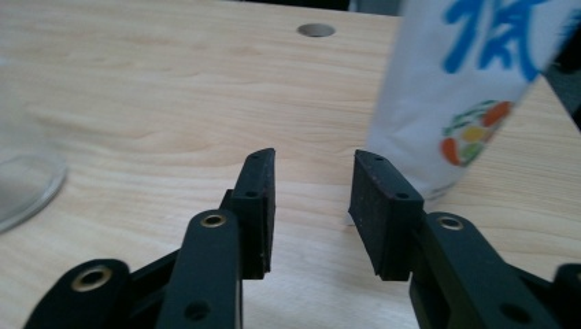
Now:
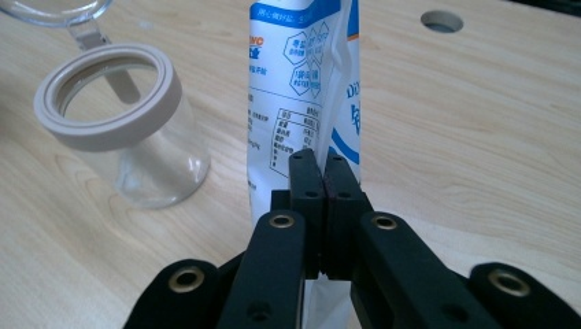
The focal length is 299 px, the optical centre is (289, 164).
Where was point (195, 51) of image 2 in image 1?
[59, 77]
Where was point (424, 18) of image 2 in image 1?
[300, 29]
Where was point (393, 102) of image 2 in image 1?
[280, 90]
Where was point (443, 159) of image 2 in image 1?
[335, 128]
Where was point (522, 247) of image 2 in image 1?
hidden
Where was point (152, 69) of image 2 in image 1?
out of view
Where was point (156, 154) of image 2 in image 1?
out of view
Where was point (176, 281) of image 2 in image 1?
on the gripper
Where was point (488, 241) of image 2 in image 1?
hidden
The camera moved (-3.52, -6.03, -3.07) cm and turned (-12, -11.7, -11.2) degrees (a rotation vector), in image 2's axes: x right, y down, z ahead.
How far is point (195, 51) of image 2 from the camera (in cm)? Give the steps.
In image 1: (59, 77)
Lens distortion: small
Corrected for the turn = (59, 77) rotated by (12, 11.7, 11.2) degrees = (153, -18)
Parallax in y = -18 − 51 = -69 px
Pixels from centre = -18 − 164 = -182 px
Depth = (focal length × move down − pixels from centre × move ahead) ÷ parallax = (299 × (-6.03) − (-182) × (-3.07)) ÷ (-69) = (-1802.97 − 558.74) ÷ (-69) = -2361.71 ÷ (-69) = 34.2 cm
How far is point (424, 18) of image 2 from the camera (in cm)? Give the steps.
In image 1: (300, 29)
Lens distortion: small
Corrected for the turn = (300, 29) rotated by (12, 11.7, 11.2) degrees = (406, -51)
Parallax in y = -51 − 18 = -69 px
Pixels from centre = -51 − 164 = -215 px
Depth = (focal length × move down − pixels from centre × move ahead) ÷ parallax = (299 × (-6.03) − (-215) × (-3.07)) ÷ (-69) = (-1802.97 − 660.05) ÷ (-69) = -2463.02 ÷ (-69) = 35.7 cm
